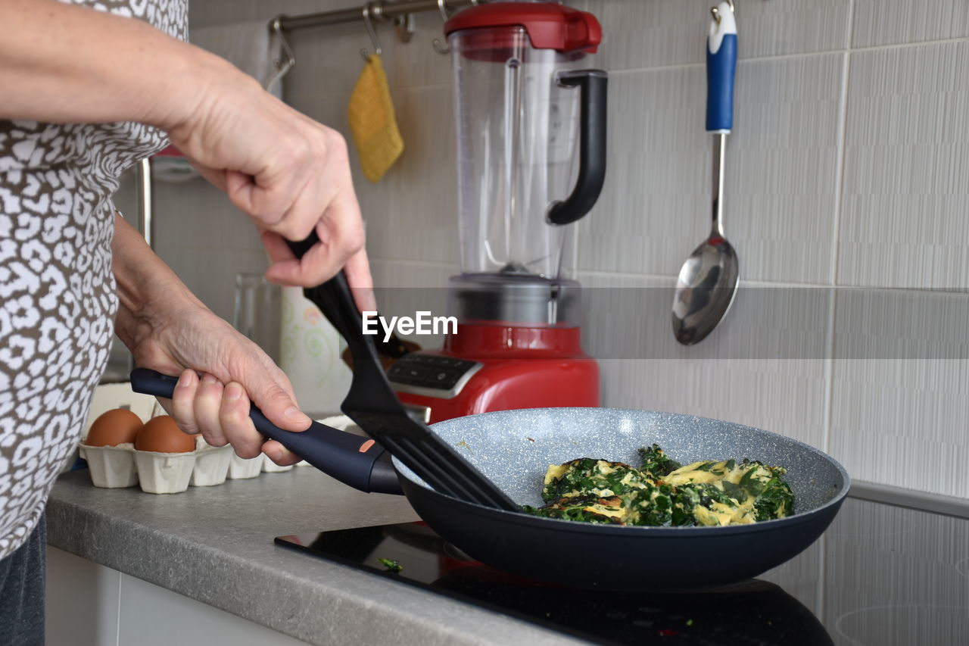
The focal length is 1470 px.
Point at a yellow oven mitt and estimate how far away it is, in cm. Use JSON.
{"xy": [374, 121], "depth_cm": 155.6}
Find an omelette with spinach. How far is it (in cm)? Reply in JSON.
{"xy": [665, 491], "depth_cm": 92.2}
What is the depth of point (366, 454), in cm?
100.3
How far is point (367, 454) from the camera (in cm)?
100.2
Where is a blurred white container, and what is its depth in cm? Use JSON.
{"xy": [311, 355], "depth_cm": 151.4}
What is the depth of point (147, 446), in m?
1.16
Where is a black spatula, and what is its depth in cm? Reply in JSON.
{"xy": [391, 410], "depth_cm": 87.5}
